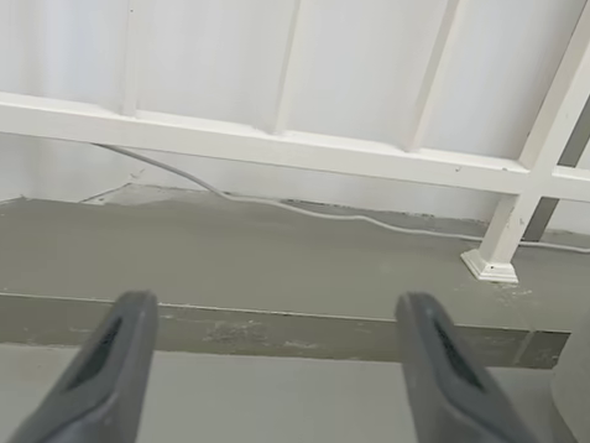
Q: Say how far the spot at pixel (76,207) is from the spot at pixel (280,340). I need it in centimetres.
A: Around 37.4 cm.
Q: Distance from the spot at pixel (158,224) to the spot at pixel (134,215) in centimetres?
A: Around 4.2 cm.
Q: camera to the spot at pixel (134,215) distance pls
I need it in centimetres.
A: It's roughly 91.2 cm from the lens.
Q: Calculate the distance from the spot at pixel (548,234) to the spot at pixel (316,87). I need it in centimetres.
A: About 52.4 cm.
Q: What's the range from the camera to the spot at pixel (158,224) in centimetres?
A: I'd estimate 90.5 cm.
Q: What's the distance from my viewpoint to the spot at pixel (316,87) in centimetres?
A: About 102.4 cm.
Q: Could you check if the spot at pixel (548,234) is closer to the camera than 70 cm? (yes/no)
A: no
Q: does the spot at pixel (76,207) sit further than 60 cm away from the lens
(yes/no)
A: yes
